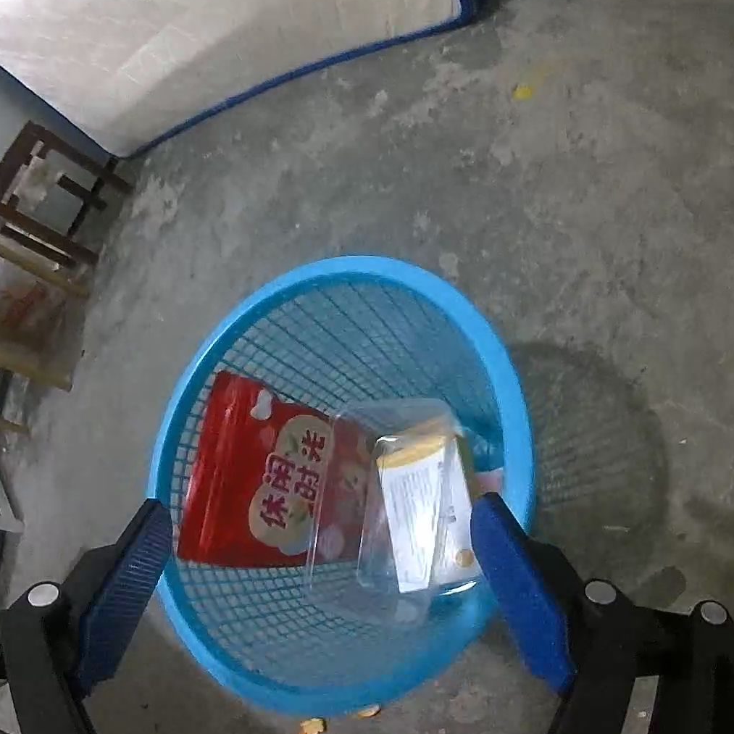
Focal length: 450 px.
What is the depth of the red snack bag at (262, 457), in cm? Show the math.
Actual size ≈ 12.2 cm
Opposite edges: (238, 566), (276, 398)
Size in the image = √((276 - 238)² + (566 - 398)²) = 172 px
Depth = focal length · actual size / size in the image = 450 · 12.2 / 172 = 31.9 cm
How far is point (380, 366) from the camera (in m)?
0.326
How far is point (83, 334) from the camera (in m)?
1.083
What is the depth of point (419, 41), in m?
0.650
